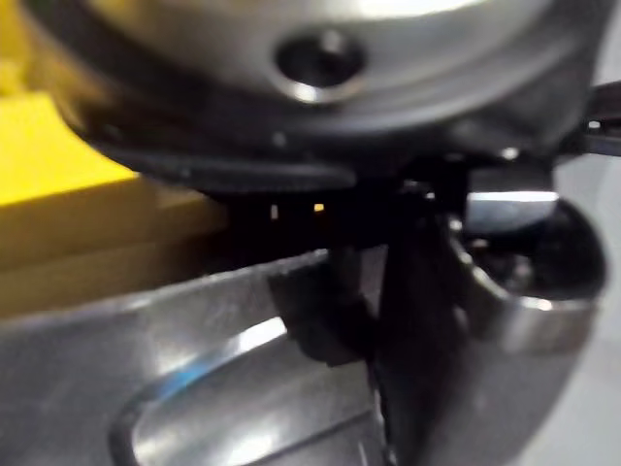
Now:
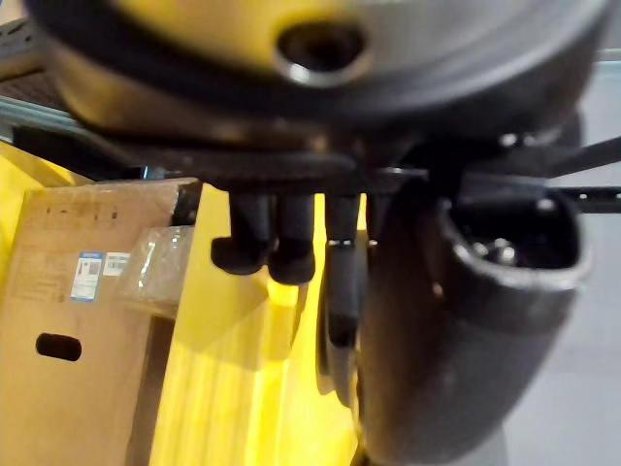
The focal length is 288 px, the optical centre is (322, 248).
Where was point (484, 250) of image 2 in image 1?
on the gripper
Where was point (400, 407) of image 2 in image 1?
on the gripper
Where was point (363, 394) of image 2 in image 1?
on the gripper
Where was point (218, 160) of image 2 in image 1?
on the gripper
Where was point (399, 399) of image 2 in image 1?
on the gripper
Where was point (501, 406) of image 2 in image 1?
on the gripper
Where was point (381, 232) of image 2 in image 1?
on the gripper
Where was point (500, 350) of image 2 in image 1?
on the gripper
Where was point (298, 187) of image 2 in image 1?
on the gripper
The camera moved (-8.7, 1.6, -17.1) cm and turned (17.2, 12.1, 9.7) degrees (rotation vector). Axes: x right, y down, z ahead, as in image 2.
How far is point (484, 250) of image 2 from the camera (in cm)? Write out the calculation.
Same point in image 1: it moves with the camera, so can't triangulate
Depth ≈ 4.5 cm
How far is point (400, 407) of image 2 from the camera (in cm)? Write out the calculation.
Same point in image 1: it moves with the camera, so can't triangulate
Depth ≈ 6.3 cm
